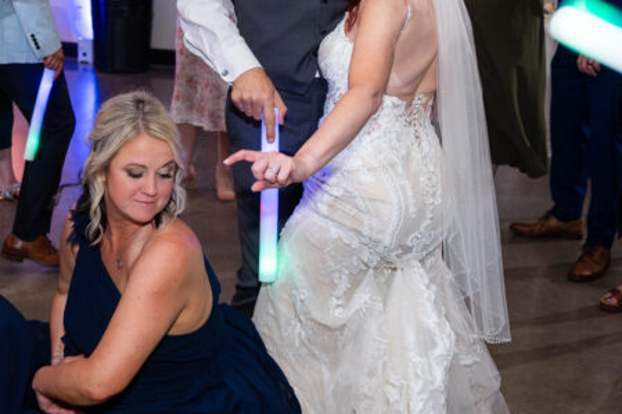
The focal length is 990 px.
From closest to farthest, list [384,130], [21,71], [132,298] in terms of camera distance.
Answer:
1. [132,298]
2. [384,130]
3. [21,71]

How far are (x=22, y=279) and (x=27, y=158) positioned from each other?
46 centimetres

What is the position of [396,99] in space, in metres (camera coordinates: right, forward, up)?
(0.19, 2.25, 0.24)

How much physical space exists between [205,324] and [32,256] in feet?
6.60

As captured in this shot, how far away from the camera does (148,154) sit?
1882mm

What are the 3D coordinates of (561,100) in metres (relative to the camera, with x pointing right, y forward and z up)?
(0.99, 4.08, 0.43)

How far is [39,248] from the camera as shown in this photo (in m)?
3.79

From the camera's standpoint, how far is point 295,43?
2548 millimetres

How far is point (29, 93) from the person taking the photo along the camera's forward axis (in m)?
3.55

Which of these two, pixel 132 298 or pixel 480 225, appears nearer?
pixel 132 298

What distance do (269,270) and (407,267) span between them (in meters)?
0.33

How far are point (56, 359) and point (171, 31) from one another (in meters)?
6.00

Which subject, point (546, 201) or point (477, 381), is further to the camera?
point (546, 201)

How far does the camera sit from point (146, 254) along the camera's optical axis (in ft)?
6.07

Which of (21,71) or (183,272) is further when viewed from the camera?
(21,71)

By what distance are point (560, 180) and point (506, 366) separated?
1.28 m

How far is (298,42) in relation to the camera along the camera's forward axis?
100 inches

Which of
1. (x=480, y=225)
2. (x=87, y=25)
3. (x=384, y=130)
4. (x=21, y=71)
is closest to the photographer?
(x=384, y=130)

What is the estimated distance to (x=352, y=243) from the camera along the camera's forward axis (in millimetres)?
2248

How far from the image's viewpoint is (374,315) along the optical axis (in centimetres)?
230

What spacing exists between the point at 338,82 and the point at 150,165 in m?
0.55

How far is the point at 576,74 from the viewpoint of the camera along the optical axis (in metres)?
4.01

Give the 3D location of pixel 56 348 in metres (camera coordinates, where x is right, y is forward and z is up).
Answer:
(-0.56, 2.12, -0.31)
